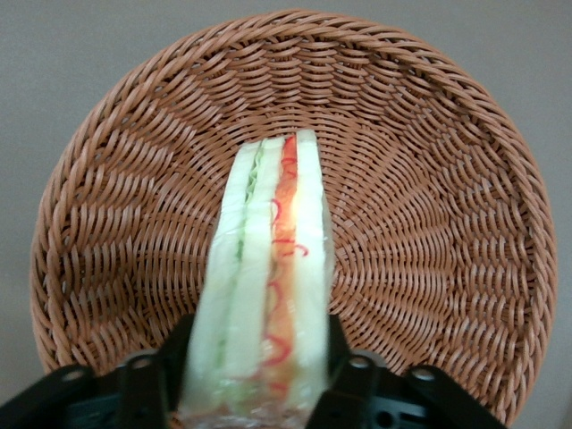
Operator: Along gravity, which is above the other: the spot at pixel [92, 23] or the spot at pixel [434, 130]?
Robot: The spot at pixel [434, 130] is higher.
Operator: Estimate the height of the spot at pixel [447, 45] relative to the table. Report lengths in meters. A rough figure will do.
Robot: It's 0.00 m up.
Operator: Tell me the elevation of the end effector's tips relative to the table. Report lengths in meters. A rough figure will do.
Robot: The drop is 0.08 m.
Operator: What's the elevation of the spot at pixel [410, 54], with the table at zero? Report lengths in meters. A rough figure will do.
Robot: Its height is 0.06 m.
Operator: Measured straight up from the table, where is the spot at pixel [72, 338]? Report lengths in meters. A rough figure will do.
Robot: Its height is 0.05 m.
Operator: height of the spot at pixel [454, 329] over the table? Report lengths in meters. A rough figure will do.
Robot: It's 0.02 m up.
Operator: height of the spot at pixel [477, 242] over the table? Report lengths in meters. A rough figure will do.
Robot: It's 0.03 m up.
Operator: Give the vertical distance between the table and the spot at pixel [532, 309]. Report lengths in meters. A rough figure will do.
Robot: Its height is 0.06 m.
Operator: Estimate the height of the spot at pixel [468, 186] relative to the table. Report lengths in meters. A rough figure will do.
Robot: It's 0.03 m up.
